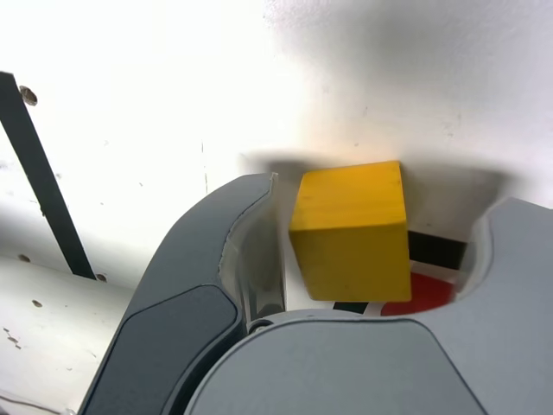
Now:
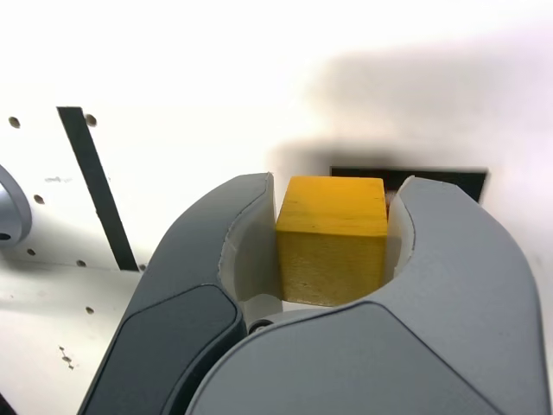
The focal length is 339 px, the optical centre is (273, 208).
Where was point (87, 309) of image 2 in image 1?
[34, 302]
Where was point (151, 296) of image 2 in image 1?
on the gripper
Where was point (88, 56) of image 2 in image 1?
[18, 3]
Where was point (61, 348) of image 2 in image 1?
[6, 330]
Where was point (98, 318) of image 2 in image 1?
[48, 312]
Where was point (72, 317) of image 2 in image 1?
[16, 305]
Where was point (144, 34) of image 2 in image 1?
out of view
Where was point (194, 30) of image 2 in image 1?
out of view
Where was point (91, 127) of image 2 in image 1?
[29, 105]
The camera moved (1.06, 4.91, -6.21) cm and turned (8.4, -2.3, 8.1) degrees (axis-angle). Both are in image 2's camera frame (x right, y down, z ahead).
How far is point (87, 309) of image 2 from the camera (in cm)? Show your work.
Same point in image 1: (34, 302)
Lens distortion: small
With the camera's turn undone = (34, 302) rotated by (-8.4, 2.3, -8.1) degrees = (60, 388)
Parallax in y = 388 − 309 = 79 px
Pixels from centre = 388 − 208 = 180 px
Depth = (focal length × move down − pixels from centre × move ahead) / parallax = (339 × 4.91 − 180 × (-6.21)) / 79 = (1664.49 − (-1117.8)) / 79 = 2782.29 / 79 = 35.2 cm
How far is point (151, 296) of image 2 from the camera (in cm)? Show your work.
Same point in image 1: it moves with the camera, so can't triangulate
Depth ≈ 7.5 cm
